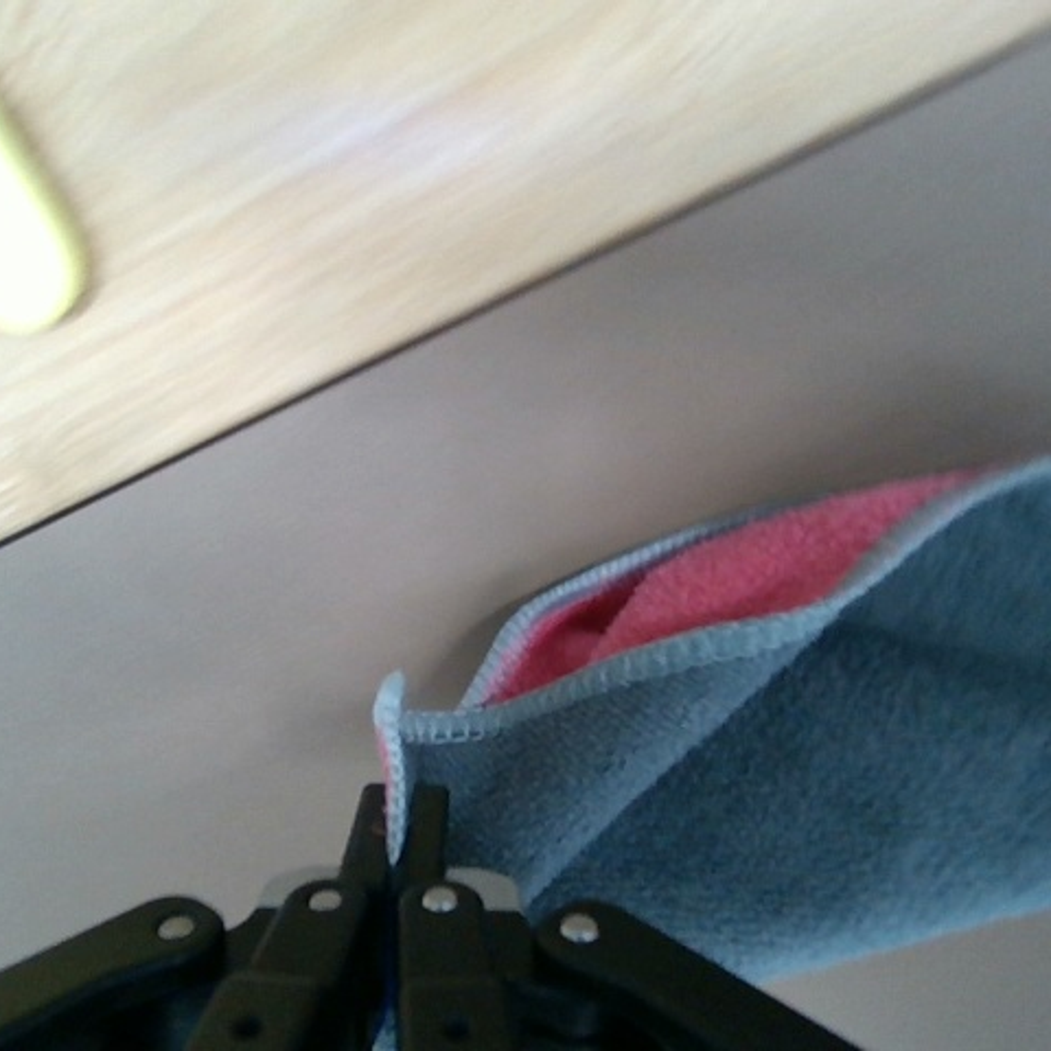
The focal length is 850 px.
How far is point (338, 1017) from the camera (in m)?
0.098
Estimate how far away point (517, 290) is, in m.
0.161
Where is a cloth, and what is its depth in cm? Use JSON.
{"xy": [826, 732], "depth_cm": 18.0}
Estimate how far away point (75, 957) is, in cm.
10.3
